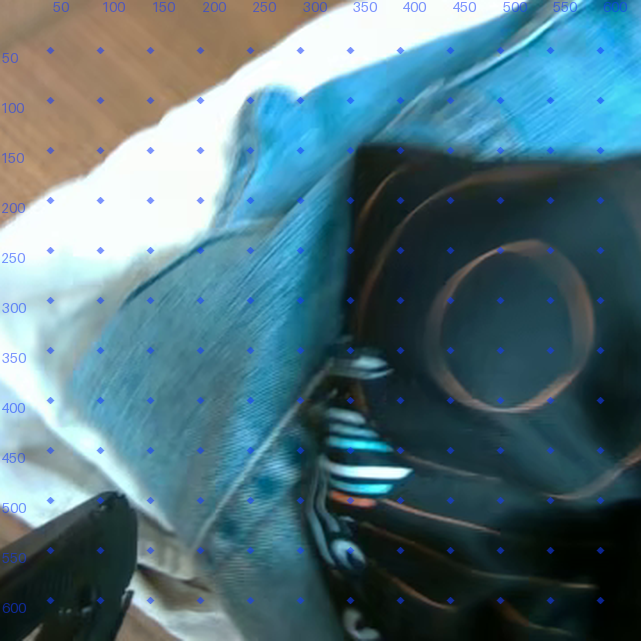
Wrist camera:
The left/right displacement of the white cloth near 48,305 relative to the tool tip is 0.09 m to the left.
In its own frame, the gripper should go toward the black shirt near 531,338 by 0.02 m to the right and 0.03 m up.
